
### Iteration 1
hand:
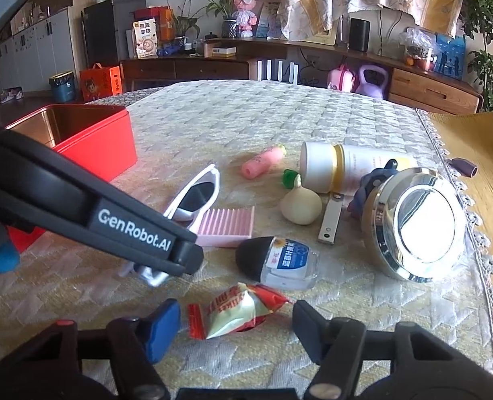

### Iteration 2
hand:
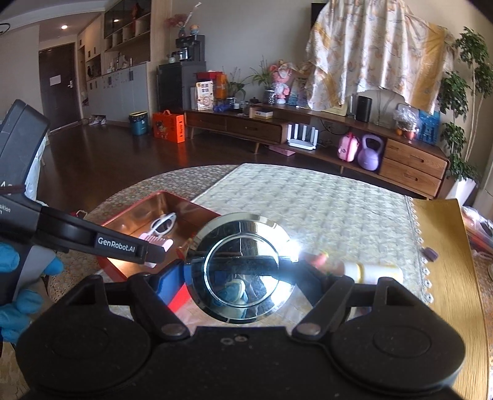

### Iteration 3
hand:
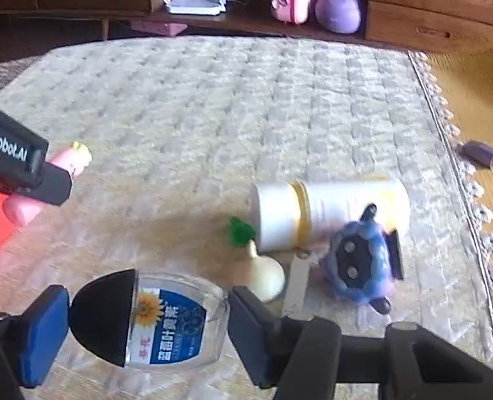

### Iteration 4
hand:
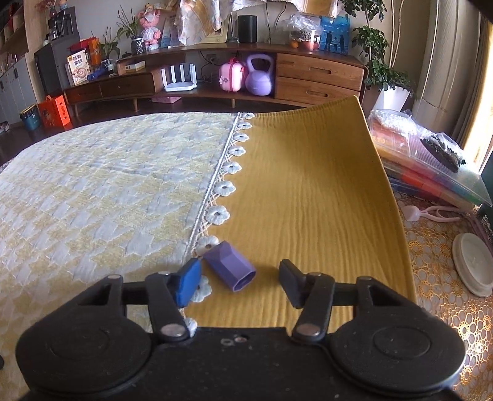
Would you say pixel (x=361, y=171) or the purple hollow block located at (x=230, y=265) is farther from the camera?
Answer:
pixel (x=361, y=171)
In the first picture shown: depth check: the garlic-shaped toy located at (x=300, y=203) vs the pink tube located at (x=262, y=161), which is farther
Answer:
the pink tube
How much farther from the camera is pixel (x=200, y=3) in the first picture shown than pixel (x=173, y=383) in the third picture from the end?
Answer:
187.6 centimeters
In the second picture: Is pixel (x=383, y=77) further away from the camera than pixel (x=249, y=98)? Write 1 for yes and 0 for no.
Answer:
0
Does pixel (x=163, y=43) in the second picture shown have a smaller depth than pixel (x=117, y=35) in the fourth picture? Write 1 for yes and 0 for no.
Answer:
0
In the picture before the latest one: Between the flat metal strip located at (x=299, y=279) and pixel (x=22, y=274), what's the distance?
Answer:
18.3 centimeters
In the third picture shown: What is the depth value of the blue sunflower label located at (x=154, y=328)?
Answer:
12.8 centimeters
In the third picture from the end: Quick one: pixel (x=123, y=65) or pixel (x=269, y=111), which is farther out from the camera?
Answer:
pixel (x=123, y=65)
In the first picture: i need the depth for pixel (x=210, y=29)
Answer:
199.1 centimeters
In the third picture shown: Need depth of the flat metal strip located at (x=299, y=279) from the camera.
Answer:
29.8 centimeters
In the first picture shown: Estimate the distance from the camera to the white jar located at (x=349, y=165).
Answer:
23.4 centimeters
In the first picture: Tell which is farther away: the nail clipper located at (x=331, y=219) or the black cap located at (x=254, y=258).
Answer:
the nail clipper
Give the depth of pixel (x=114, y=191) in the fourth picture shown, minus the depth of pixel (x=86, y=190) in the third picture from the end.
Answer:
-135.1 centimeters
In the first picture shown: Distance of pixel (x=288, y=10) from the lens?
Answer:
156.6 centimeters
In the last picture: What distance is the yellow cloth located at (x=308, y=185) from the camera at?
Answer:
22.6 centimeters
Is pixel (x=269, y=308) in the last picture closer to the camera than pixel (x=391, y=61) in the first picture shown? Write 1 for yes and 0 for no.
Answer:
1
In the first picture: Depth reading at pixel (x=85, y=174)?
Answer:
7.1 centimeters
